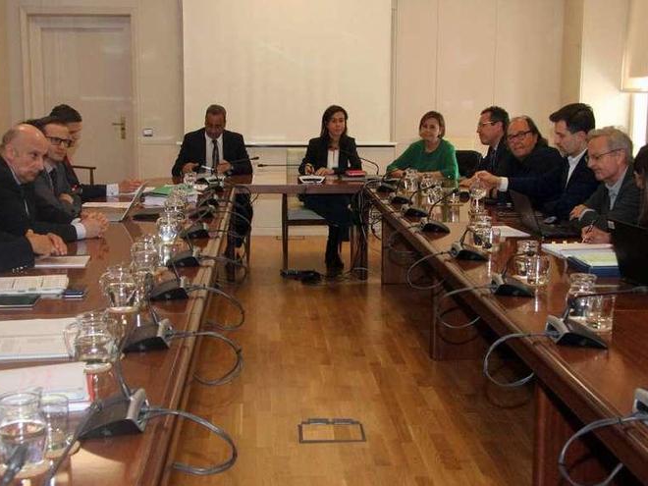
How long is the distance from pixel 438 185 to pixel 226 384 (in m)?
1.94

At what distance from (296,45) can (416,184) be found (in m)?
2.96

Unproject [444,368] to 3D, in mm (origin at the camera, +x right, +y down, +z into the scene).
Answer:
(579, 605, 4382)

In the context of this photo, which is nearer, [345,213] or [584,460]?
[584,460]

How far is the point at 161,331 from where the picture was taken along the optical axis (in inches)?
83.9

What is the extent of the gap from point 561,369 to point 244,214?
15.6ft

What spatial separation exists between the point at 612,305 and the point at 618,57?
235 inches

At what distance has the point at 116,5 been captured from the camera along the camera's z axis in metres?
8.10

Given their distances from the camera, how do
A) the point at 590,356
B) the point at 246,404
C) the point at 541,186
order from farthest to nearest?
the point at 541,186
the point at 246,404
the point at 590,356

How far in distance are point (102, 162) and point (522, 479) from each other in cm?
631

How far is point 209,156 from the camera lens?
7.10m

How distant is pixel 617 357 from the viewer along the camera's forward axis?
206cm

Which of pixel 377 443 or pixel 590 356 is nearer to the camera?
pixel 590 356

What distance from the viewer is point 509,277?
2.85m

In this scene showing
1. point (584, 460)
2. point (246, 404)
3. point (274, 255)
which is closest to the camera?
point (584, 460)

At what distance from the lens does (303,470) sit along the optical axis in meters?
3.19

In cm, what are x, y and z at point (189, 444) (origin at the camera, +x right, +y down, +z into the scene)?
(-50, 75, 341)

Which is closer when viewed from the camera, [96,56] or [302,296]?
[302,296]

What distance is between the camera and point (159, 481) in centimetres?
152

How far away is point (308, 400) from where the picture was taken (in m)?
3.93

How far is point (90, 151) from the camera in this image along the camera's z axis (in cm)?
854

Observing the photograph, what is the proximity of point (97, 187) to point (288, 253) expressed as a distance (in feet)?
6.74

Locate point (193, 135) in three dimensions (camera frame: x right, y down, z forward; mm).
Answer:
(-1011, -839, 7073)
